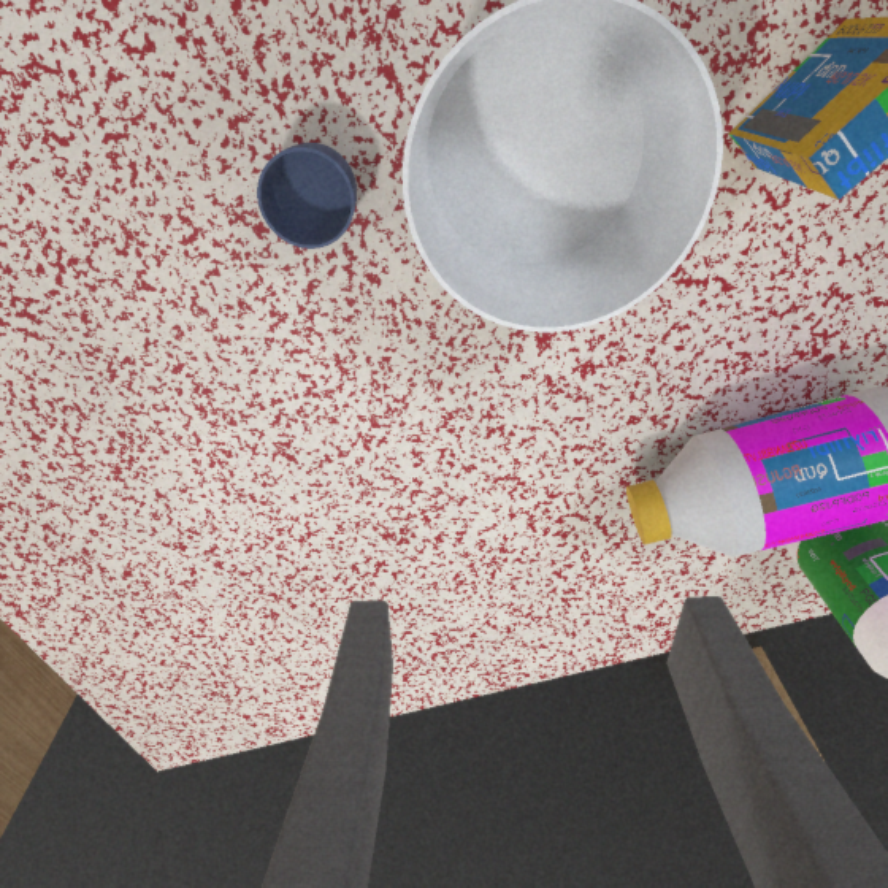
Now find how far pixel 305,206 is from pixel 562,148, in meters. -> 0.105
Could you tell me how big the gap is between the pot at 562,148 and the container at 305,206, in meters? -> 0.024
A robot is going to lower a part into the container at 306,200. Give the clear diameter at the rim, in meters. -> 0.034
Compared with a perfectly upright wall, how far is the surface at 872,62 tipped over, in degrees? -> 0
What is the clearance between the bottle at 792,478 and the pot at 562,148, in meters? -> 0.100
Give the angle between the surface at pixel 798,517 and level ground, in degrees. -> 3
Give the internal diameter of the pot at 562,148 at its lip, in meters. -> 0.097
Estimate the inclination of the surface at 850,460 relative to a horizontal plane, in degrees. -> 41
